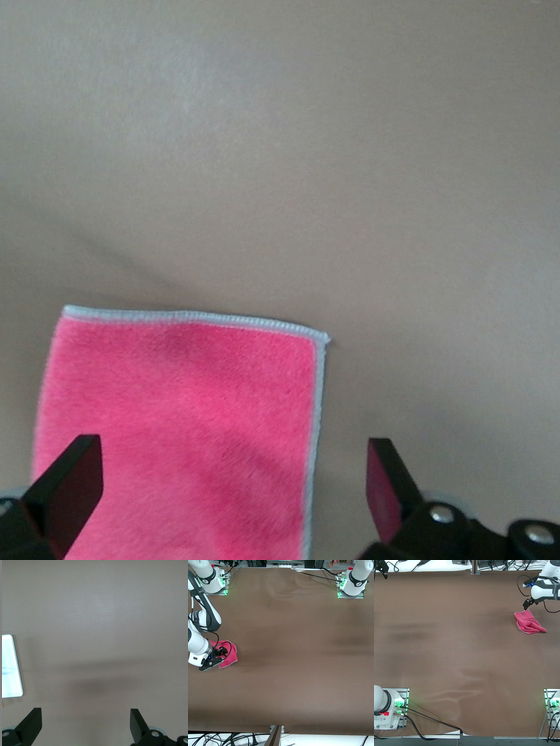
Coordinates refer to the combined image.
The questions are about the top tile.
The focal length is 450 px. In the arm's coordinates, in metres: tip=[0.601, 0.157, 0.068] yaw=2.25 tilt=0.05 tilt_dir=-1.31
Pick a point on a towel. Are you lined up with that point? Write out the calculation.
Towel: at (184, 431)
Where the gripper would land: (251, 387)
Gap right in the image ≈ -0.035 m
Gap up in the image ≈ -0.022 m
Image right, in the arm's axes = (cos(yaw), sin(yaw)) = (cos(2.25), sin(2.25)) = (-0.628, 0.778)
Image up, in the arm's axes = (-sin(yaw), cos(yaw)) = (-0.778, -0.628)
Move = gap right × image right + gap up × image up = -0.035 × (-0.628, 0.778) + (-0.022) × (-0.778, -0.628) = (0.039, -0.013) m
Goal = tip + move = (0.601, 0.157) + (0.039, -0.013) = (0.640, 0.144) m
Length of the move = √(0.039² + (-0.013)²) = 0.041 m
Lined up (within 0.02 m)? 0.041 ≥ 0.02, so no
